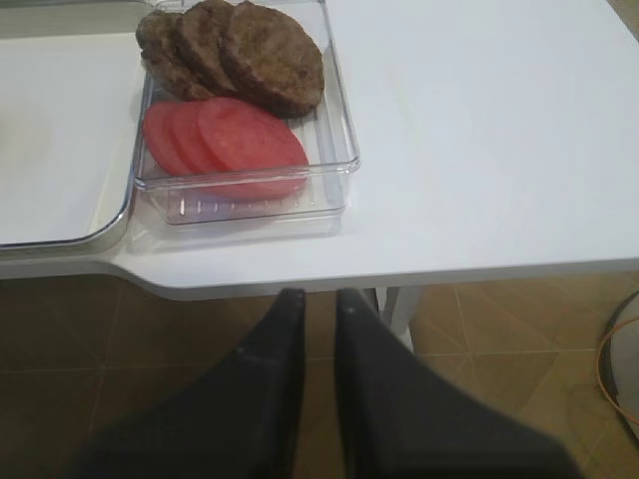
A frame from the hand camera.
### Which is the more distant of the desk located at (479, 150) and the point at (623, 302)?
The point at (623, 302) is further away.

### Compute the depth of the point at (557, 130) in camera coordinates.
Roughly 0.383 metres from the viewpoint.

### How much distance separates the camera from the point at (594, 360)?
About 1.070 metres from the camera.

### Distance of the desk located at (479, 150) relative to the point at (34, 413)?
It's about 1.051 metres.

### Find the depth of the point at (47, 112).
Close to 0.386 metres.

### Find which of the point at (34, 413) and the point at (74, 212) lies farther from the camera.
The point at (34, 413) is further.

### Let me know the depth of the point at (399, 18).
The depth is 0.465 metres.

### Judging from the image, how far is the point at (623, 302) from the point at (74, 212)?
It comes to 1.218 metres.

